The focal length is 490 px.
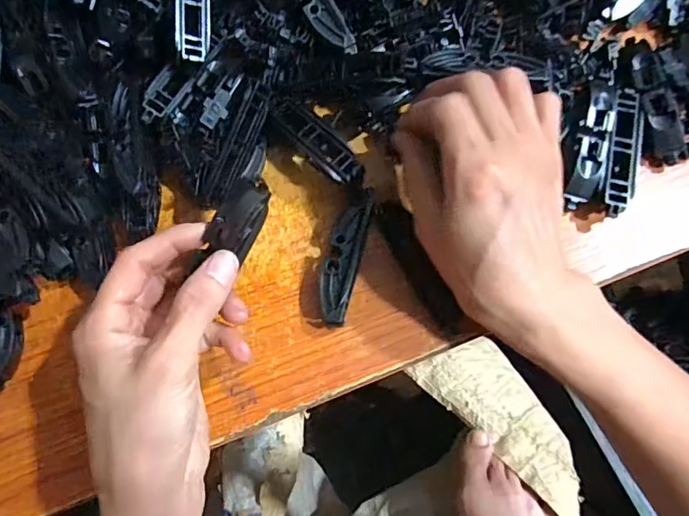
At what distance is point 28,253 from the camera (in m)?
0.26

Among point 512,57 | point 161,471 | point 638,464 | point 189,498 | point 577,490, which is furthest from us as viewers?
point 577,490

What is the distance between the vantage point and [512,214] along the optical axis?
215 mm

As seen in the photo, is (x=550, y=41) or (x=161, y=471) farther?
(x=550, y=41)

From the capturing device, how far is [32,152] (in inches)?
10.31

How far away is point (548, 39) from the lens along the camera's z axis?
1.035 ft

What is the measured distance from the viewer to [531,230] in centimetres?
22.3

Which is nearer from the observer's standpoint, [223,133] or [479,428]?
[223,133]

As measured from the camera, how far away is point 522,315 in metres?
0.23

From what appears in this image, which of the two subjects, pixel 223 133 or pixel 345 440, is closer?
pixel 223 133

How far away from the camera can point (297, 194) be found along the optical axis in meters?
0.30

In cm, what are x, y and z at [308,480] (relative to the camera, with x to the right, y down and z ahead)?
(-4.7, 27.4, 62.7)

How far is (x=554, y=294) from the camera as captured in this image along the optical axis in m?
0.23

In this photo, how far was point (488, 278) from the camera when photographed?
0.738 ft

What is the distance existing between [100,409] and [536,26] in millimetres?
327

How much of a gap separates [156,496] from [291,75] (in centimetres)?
22.9

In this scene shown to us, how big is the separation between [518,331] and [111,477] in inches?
7.21

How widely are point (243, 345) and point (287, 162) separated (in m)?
0.12

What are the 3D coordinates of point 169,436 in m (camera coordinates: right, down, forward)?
(-0.070, 0.071, 0.198)

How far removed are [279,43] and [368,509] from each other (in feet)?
1.49

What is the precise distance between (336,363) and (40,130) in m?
0.22

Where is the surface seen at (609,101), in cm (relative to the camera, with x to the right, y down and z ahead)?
(15.2, -9.1, 29.3)

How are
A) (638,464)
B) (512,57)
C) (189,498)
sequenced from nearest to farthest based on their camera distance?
1. (189,498)
2. (638,464)
3. (512,57)
